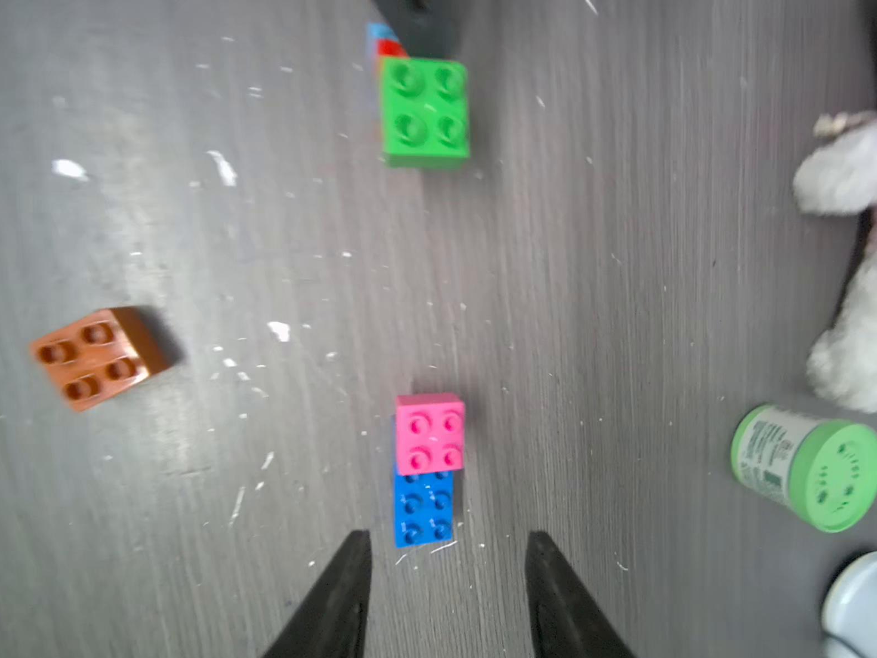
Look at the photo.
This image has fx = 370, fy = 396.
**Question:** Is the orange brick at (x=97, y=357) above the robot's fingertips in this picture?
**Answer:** yes

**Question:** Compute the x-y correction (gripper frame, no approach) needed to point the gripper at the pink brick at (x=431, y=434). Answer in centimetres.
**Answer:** left 1.6 / down 3.0

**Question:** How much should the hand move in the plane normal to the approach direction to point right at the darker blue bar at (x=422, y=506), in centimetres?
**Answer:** left 2.2 / down 7.1

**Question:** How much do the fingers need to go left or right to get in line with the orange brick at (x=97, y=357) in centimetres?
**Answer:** left 15.3

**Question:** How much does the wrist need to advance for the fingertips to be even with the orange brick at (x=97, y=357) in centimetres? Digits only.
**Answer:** 7.1

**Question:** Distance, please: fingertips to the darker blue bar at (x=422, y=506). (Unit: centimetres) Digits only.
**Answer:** 10.4

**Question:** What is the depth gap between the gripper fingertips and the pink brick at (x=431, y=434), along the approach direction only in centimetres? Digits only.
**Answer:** 7.6

